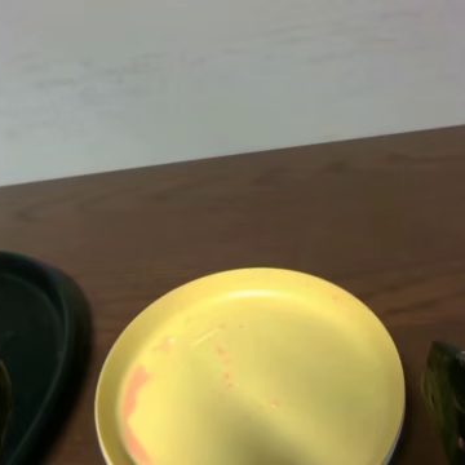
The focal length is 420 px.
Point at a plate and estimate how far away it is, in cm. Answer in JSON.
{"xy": [252, 375], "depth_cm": 27.8}
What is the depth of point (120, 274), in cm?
41.2
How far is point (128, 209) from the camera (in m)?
0.52
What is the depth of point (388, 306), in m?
0.32
